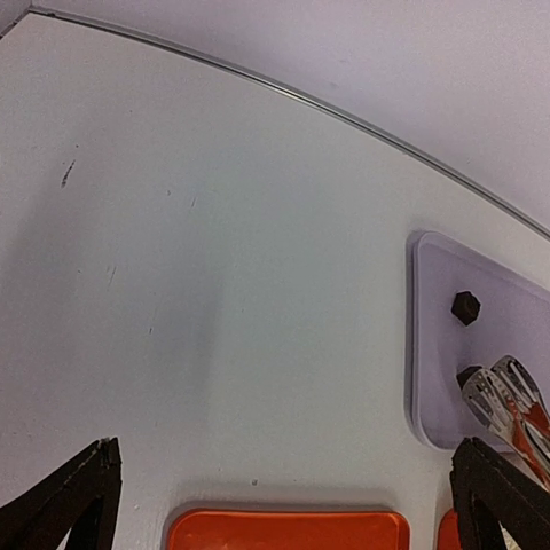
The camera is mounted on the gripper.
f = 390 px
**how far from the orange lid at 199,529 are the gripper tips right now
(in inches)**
6.5 inches

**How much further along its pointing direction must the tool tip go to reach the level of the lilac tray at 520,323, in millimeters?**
290 millimeters

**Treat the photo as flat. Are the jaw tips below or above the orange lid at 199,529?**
Above

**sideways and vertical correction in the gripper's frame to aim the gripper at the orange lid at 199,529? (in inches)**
Left 2.1 inches; down 5.8 inches

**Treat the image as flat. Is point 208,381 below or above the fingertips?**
Above

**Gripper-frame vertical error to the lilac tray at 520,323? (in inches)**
Down 6.1 inches

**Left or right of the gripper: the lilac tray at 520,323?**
Right

